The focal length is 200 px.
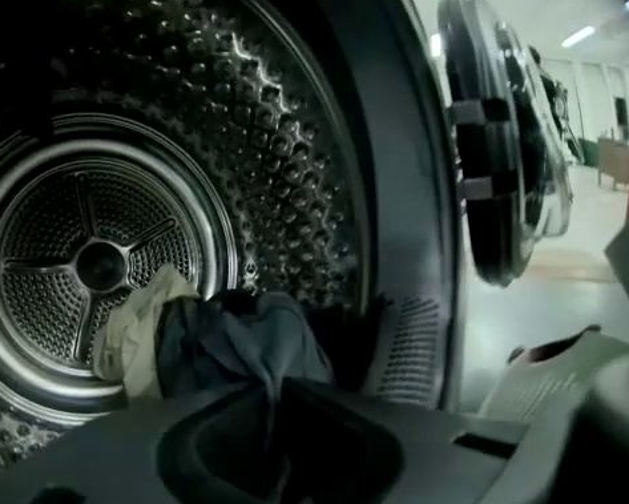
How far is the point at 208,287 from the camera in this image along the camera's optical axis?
0.411 meters

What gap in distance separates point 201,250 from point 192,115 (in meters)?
0.289

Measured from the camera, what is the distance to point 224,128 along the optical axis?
0.329 m

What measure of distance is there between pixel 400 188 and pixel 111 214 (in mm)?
459

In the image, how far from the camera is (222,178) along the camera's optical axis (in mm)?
413

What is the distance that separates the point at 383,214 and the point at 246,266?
358 mm

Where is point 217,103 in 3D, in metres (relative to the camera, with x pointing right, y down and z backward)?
(-0.152, -0.264, -0.285)

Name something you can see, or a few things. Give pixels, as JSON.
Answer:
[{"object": "dark garment", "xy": [241, 343]}]

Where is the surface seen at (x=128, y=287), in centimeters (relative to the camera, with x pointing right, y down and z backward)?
(-34.9, 5.9, -27.4)

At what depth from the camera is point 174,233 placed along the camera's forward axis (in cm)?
37.4

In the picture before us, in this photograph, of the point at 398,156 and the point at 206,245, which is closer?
the point at 398,156

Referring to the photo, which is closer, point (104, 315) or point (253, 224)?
point (104, 315)

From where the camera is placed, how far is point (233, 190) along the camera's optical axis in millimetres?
423

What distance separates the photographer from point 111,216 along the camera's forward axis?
25.7 cm

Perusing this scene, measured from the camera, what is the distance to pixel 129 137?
267 mm

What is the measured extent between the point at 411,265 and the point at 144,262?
44.5 cm

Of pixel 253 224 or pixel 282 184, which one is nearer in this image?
pixel 282 184

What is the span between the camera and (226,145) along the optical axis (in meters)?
0.361
